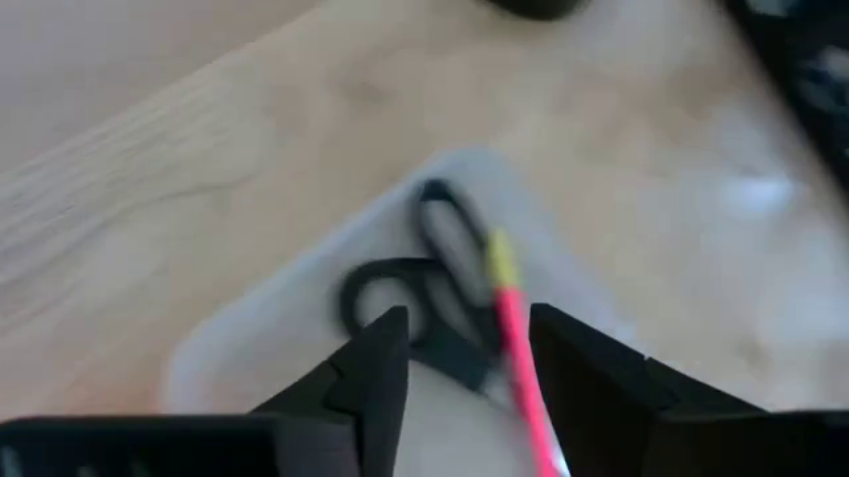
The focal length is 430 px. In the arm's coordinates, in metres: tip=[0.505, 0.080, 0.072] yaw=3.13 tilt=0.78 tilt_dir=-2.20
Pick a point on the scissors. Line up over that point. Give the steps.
Scissors: pixel (430, 298)
Going straight down, the gripper lands at: (368, 332)
Offset right in the picture ≈ 0.021 m
Offset up in the picture ≈ 0.012 m
Picture right, in the arm's axes = (cos(yaw), sin(yaw)) = (cos(3.13), sin(3.13)) = (-1.000, 0.012)
Picture up, in the arm's axes = (-sin(yaw), cos(yaw)) = (-0.012, -1.000)
Move = offset right × picture right + offset up × picture up = 0.021 × (-1.000, 0.012) + 0.012 × (-0.012, -1.000) = (-0.021, -0.012) m
New position = tip + move = (0.505, 0.080) + (-0.021, -0.012) = (0.484, 0.068) m
Length of the move = √((-0.021)² + (-0.012)²) = 0.024 m
Lined up before moving (within 0.02 m)? 0.024 ≥ 0.02, so no
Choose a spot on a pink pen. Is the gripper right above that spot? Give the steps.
Pink pen: pixel (522, 365)
Going straight down, the gripper lands at: (368, 332)
Offset right in the picture ≈ 0.062 m
Offset up in the picture ≈ -0.013 m
Picture right, in the arm's axes = (cos(yaw), sin(yaw)) = (cos(3.13), sin(3.13)) = (-1.000, 0.012)
Picture up, in the arm's axes = (-sin(yaw), cos(yaw)) = (-0.012, -1.000)
Move = offset right × picture right + offset up × picture up = 0.062 × (-1.000, 0.012) + (-0.013) × (-0.012, -1.000) = (-0.062, 0.014) m
New position = tip + move = (0.505, 0.080) + (-0.062, 0.014) = (0.443, 0.094) m
Length of the move = √((-0.062)² + 0.014²) = 0.064 m
Lined up (within 0.02 m)? 0.064 ≥ 0.02, so no
